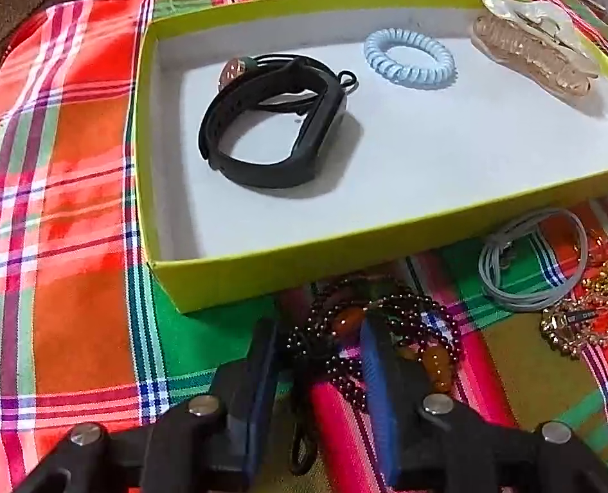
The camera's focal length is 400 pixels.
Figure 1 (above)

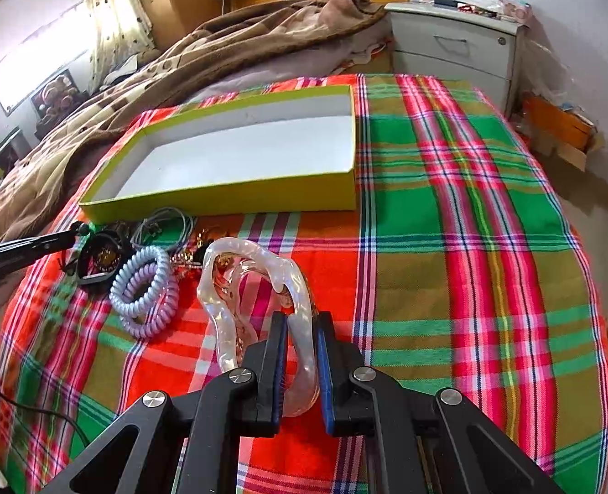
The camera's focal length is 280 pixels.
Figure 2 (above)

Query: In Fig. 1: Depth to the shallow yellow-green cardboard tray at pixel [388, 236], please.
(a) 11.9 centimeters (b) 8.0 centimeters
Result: (a) 11.9 centimeters
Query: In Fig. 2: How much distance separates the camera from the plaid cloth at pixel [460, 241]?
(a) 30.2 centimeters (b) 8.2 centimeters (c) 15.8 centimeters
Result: (c) 15.8 centimeters
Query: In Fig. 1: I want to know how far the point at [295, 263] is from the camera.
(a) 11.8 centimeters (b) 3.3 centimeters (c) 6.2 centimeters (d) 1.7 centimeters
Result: (a) 11.8 centimeters
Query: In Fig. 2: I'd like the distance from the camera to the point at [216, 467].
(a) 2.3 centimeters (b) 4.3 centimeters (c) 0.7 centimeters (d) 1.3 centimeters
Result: (b) 4.3 centimeters
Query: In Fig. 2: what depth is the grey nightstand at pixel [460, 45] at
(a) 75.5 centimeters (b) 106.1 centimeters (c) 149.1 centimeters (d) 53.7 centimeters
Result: (d) 53.7 centimeters
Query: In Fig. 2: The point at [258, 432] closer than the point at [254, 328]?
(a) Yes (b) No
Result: (a) Yes
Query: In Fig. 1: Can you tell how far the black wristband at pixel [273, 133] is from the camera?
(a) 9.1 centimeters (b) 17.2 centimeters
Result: (b) 17.2 centimeters
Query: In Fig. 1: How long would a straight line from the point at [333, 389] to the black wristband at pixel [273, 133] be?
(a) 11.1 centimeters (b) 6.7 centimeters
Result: (a) 11.1 centimeters
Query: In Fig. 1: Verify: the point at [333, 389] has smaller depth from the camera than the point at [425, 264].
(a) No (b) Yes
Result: (b) Yes
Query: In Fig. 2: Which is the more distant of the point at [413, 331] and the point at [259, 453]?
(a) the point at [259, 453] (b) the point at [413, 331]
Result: (b) the point at [413, 331]
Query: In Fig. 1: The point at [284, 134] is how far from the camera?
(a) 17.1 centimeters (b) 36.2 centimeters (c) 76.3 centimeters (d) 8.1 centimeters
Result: (a) 17.1 centimeters
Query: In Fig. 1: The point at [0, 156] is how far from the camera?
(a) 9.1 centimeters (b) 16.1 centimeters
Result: (b) 16.1 centimeters
